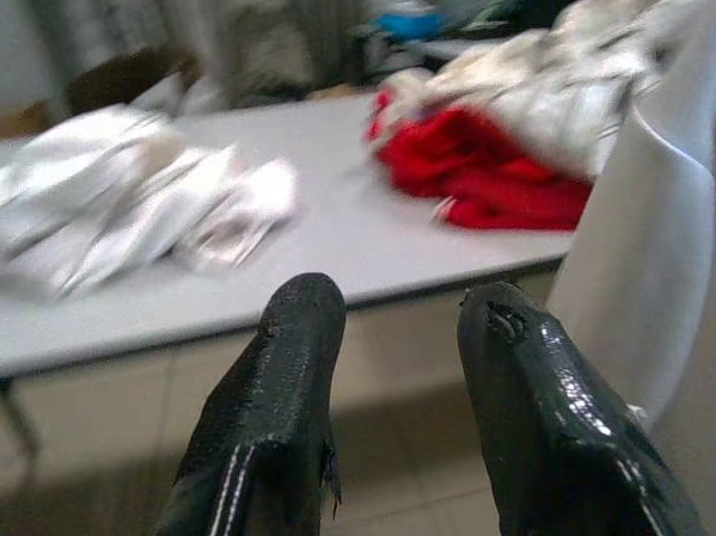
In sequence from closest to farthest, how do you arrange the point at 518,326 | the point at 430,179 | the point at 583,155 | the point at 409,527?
the point at 518,326
the point at 583,155
the point at 430,179
the point at 409,527

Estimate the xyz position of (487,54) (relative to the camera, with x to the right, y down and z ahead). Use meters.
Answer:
(0.157, -0.261, 0.582)

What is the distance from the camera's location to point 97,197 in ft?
1.257

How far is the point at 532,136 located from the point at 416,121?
0.156m

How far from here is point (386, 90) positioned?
0.613m

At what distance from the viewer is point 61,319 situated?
0.354m

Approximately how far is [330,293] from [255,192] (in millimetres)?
379

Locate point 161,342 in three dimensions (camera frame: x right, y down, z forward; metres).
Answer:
(-0.133, 0.050, 0.328)

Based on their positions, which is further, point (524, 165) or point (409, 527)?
point (409, 527)

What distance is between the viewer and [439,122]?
472mm

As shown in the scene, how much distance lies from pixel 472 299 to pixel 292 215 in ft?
1.334

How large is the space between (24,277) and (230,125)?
56.7cm

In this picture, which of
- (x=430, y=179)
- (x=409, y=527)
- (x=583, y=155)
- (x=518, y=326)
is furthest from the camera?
(x=409, y=527)

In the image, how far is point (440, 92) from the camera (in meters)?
0.520

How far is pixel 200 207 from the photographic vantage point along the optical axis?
15.31 inches

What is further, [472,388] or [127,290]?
[127,290]

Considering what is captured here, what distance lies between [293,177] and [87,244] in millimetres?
252

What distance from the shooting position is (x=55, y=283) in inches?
14.31

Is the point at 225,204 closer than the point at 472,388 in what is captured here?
No

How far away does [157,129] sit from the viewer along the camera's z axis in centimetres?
43.7

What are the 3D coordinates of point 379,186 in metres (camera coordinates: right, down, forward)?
(0.023, -0.088, 0.527)

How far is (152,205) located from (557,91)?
1.165 ft

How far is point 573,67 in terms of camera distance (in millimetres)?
503
